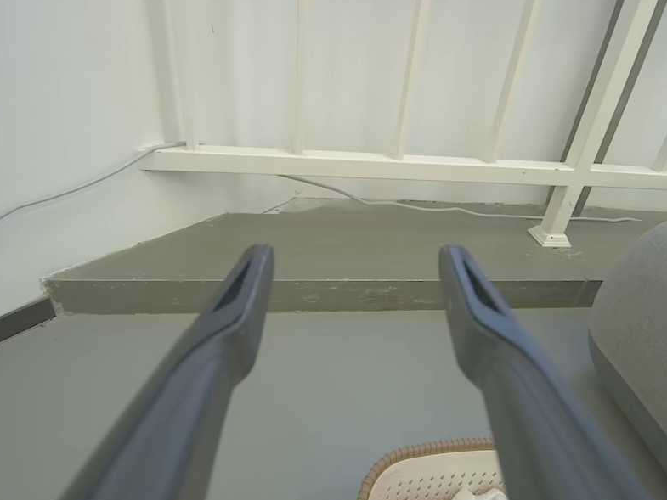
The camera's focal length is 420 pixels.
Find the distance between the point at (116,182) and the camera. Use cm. roughly 69.1 centimetres
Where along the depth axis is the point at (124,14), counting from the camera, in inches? roughly 23.1 inches
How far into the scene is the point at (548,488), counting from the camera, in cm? roughly 5.7 centimetres
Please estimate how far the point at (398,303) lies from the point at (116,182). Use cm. roughly 53.5 centimetres
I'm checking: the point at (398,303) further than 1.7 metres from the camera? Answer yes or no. no
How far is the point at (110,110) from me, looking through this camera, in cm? roughly 62.8 centimetres
